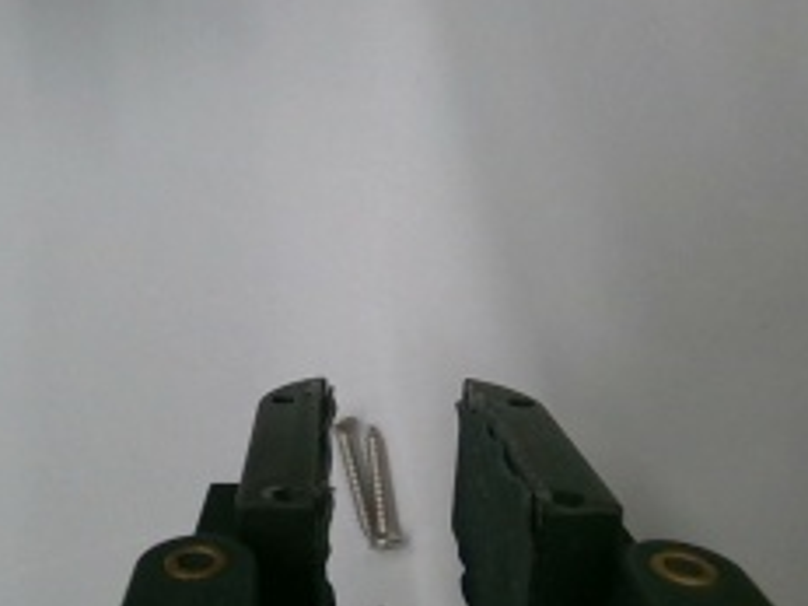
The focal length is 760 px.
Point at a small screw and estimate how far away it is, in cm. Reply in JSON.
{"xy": [369, 481], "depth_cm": 15.3}
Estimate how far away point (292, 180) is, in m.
0.18
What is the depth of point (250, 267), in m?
0.17
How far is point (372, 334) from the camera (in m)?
0.16
